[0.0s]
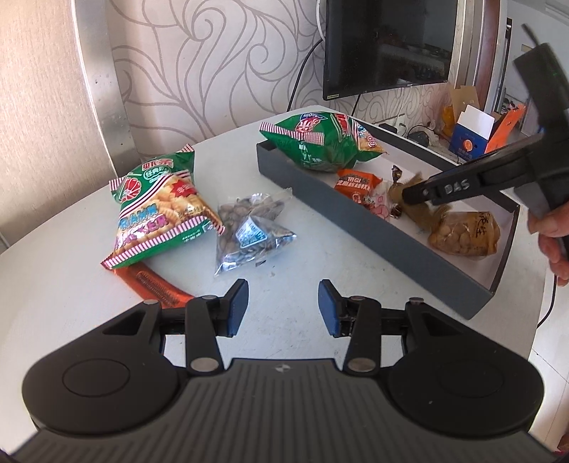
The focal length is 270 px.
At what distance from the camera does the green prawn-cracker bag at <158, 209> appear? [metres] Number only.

0.209

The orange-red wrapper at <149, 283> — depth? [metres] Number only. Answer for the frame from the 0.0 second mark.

0.204

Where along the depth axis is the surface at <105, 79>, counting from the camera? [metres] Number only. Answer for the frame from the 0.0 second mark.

0.301

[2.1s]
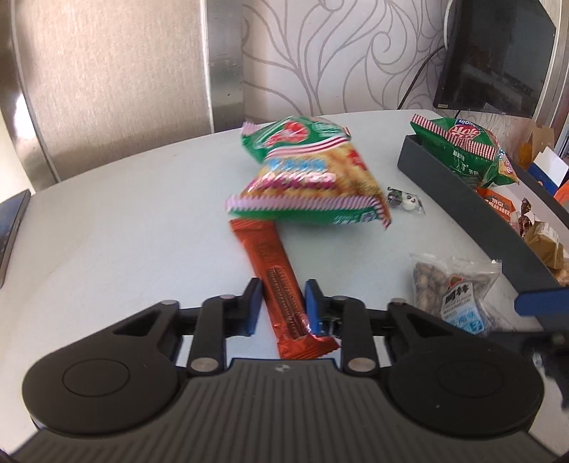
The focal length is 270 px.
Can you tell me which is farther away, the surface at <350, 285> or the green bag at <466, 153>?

green bag at <466, 153>

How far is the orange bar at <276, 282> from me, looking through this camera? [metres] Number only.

0.159

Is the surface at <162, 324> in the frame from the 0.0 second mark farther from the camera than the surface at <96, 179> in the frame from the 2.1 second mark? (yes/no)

no

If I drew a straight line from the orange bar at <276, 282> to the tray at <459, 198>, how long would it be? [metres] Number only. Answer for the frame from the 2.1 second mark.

0.192

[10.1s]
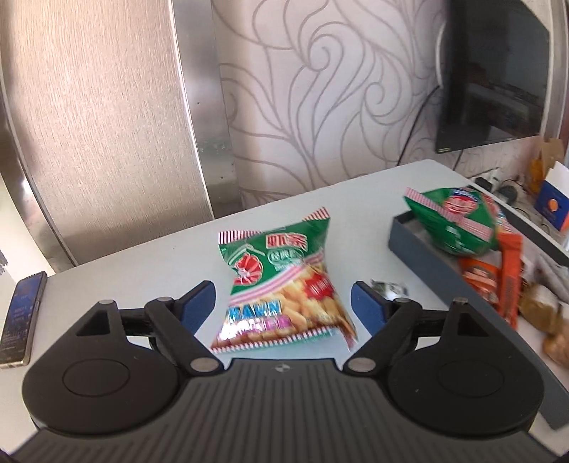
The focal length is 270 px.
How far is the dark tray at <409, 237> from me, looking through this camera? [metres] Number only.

0.247

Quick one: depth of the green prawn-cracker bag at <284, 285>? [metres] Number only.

0.182

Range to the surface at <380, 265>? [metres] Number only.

0.273

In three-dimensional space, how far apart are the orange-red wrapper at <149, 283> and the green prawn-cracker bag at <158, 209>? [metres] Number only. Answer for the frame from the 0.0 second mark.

0.064

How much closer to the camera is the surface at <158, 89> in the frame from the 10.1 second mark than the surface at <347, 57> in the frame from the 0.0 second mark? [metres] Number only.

0.268

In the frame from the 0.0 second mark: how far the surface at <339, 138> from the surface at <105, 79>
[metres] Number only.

0.365

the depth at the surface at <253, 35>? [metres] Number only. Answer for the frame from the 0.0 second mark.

0.472

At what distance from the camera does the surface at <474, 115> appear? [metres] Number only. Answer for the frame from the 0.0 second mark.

0.987

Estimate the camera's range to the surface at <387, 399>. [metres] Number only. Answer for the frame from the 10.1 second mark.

0.044

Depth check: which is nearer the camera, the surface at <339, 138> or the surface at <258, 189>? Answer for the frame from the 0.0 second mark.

surface at <339, 138>

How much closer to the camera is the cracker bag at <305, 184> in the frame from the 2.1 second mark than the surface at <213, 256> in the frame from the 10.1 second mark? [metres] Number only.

0.146

